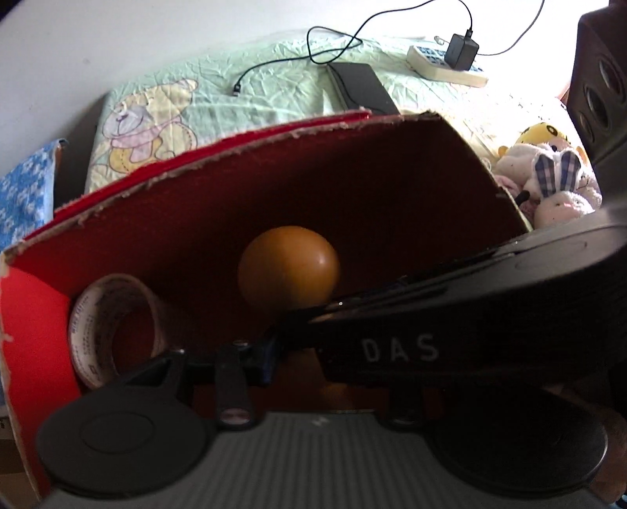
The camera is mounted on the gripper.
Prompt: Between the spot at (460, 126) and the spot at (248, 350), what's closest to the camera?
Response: the spot at (248, 350)

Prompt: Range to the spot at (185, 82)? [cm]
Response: 35.4 cm

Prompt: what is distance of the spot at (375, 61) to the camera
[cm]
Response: 43.2 cm

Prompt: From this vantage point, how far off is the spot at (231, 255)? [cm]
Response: 21.3 cm

